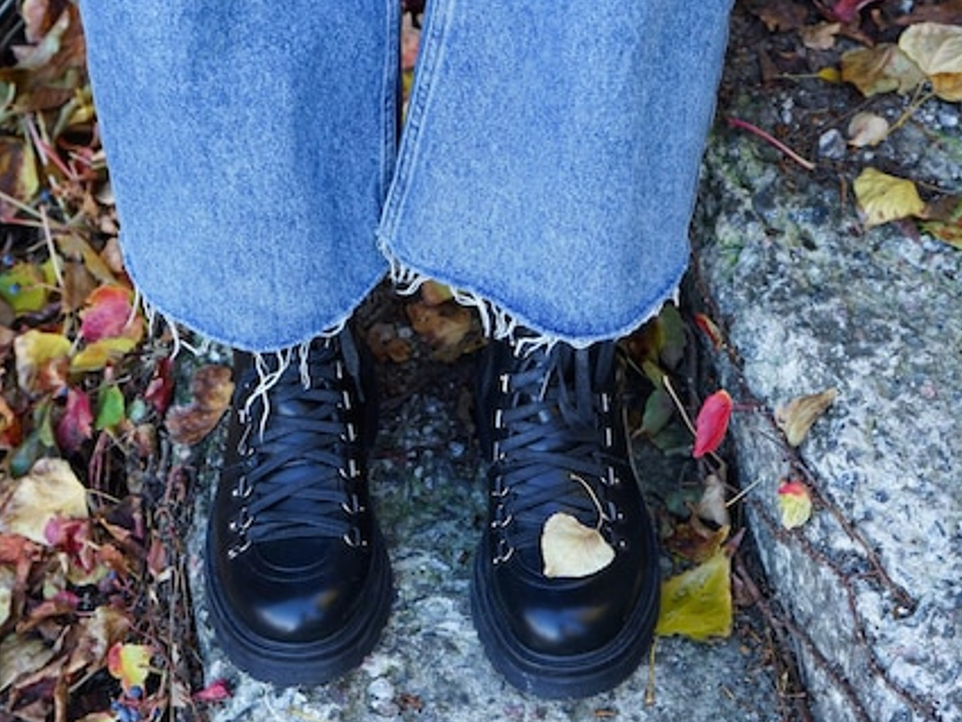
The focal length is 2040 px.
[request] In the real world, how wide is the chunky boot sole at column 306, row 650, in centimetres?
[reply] 11.0 centimetres
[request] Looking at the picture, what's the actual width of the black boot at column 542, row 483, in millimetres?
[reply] 96 millimetres
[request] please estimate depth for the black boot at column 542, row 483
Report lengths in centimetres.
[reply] 119.8 centimetres
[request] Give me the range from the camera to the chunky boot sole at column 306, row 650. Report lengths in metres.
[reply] 1.187 metres
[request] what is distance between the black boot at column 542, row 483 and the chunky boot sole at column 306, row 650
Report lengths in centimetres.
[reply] 16.9 centimetres
